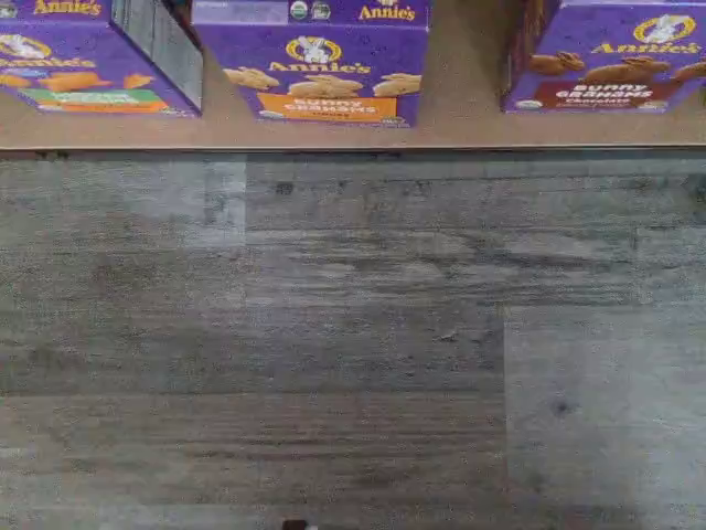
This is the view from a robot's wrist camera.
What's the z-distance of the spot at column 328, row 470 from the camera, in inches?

24.9 inches

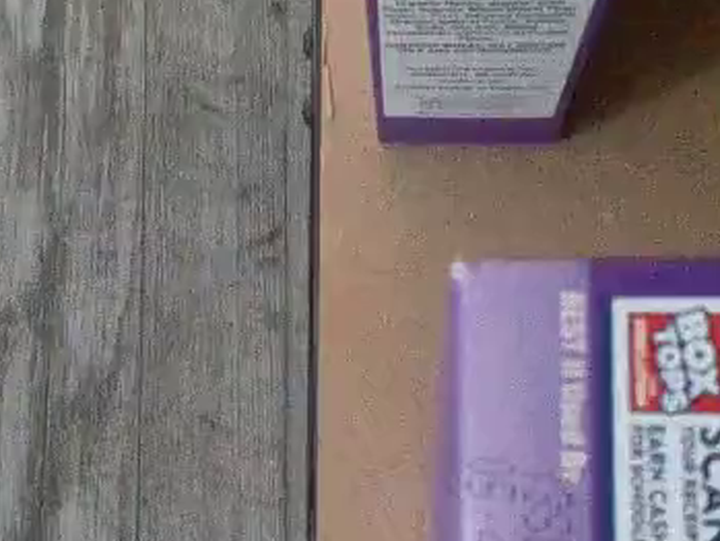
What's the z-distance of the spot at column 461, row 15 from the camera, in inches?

10.0 inches

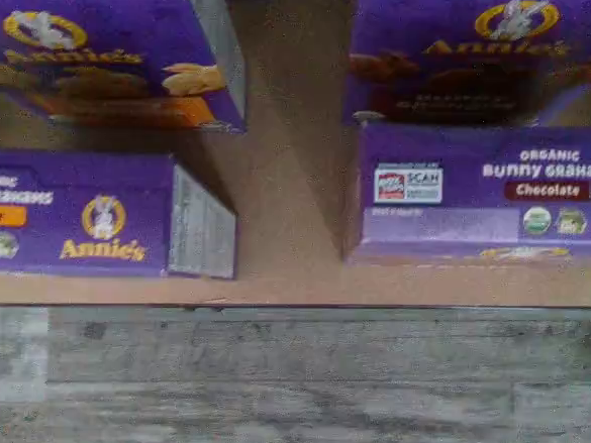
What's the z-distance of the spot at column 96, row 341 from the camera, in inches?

19.6 inches

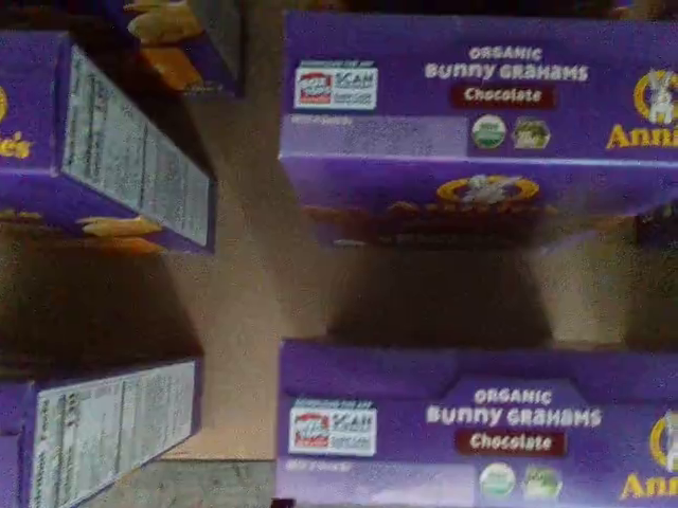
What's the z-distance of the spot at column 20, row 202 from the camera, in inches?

9.3 inches

